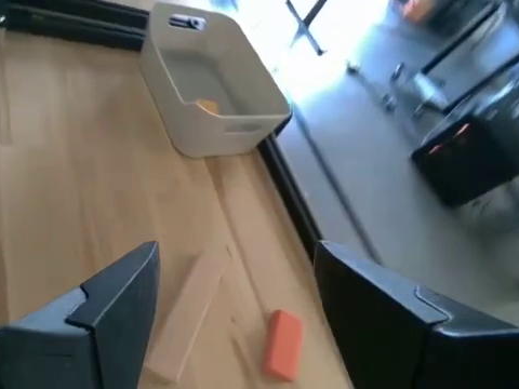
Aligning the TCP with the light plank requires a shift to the left.
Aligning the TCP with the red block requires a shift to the right.
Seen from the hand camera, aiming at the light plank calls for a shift down.
